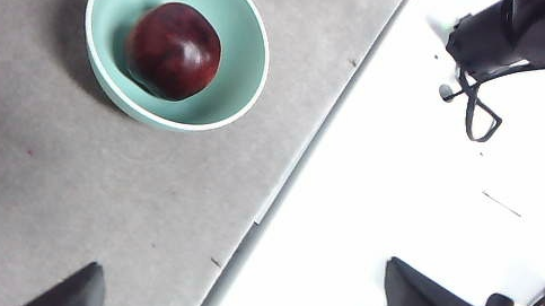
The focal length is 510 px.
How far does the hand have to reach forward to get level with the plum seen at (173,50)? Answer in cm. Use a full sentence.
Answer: Ignoring sideways offset, the plum seen at (173,50) is ahead of the fingertips along the gripper's axis by 21.2 centimetres.
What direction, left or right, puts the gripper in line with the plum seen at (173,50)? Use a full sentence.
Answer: To center on the plum seen at (173,50), the arm must translate left.
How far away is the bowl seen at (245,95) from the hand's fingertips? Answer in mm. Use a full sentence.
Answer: The bowl seen at (245,95) is located 231 millimetres from the end effector's fingertips.
